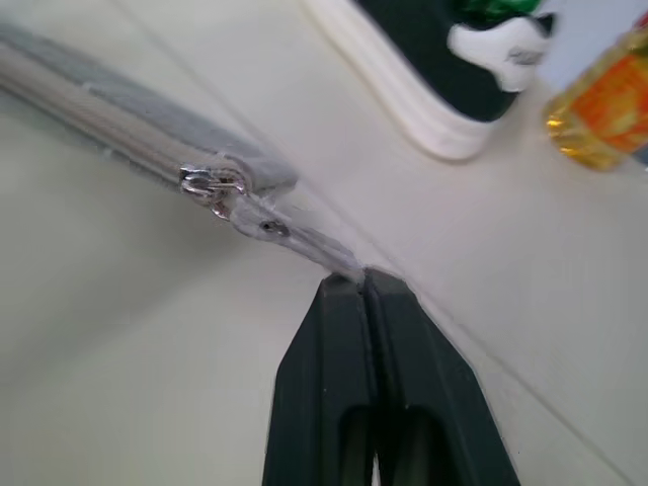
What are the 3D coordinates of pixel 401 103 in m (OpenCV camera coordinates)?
(0.066, -0.111, 0.316)

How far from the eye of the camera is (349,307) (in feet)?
0.240

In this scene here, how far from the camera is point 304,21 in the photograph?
35.3cm

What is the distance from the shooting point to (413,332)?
6.7 centimetres

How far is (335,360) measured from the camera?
0.062 m

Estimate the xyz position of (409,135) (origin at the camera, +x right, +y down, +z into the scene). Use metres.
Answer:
(0.072, -0.086, 0.318)

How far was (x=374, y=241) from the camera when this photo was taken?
0.252m

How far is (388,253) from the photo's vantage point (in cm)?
25.1

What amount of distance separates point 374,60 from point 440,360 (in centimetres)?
30.5

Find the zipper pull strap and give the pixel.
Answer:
(303, 238)

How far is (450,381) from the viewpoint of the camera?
6.0cm

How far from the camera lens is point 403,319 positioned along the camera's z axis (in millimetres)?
69
